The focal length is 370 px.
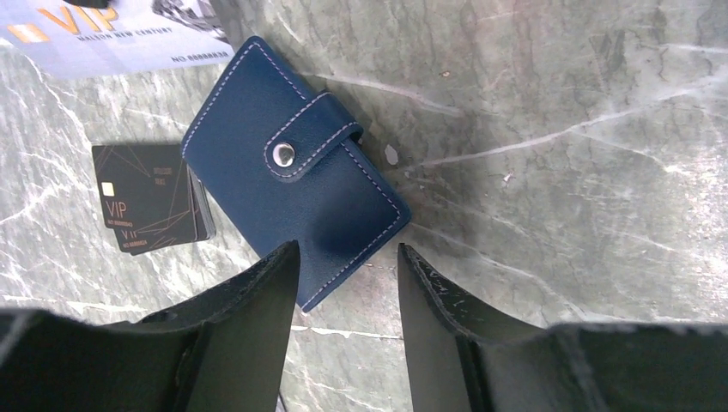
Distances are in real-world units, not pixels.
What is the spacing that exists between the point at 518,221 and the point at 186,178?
0.558 ft

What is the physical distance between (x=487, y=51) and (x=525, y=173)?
0.152ft

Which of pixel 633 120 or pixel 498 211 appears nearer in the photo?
pixel 633 120

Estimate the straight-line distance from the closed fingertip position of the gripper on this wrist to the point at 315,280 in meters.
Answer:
0.026

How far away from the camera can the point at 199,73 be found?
0.191m

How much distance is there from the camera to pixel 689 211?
11.7 centimetres

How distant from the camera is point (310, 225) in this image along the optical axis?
0.160 m

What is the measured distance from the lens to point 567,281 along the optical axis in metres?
0.137

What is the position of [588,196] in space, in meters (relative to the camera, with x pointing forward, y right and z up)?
(0.128, 0.079, 0.004)

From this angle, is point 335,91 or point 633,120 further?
point 335,91

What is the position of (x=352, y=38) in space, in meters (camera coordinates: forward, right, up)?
(0.153, -0.004, 0.070)

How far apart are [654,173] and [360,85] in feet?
0.362

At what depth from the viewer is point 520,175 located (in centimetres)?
13.6

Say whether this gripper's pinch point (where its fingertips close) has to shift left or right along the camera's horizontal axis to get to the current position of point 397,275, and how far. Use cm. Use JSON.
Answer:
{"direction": "right", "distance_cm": 2.0}

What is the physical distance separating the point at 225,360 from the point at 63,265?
0.305 m

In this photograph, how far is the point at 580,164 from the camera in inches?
5.02

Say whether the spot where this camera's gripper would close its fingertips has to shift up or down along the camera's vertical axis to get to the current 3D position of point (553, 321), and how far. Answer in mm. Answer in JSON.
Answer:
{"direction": "down", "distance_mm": 26}

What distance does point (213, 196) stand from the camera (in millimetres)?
183

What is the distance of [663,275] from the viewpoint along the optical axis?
0.124 metres

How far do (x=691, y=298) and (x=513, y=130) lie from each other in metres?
0.081

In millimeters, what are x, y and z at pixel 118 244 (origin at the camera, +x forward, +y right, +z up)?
(243, -162, -24)

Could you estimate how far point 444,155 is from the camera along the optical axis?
0.147m

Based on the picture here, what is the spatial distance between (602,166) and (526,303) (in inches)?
2.28

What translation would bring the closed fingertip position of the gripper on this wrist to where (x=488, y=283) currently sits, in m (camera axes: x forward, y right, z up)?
(0.001, 0.057, -0.013)

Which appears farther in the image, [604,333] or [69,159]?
[69,159]

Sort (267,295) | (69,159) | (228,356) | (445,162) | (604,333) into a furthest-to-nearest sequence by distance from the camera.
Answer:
(69,159) > (445,162) > (267,295) > (228,356) > (604,333)

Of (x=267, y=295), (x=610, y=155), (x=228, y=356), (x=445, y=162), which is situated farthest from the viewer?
(x=445, y=162)
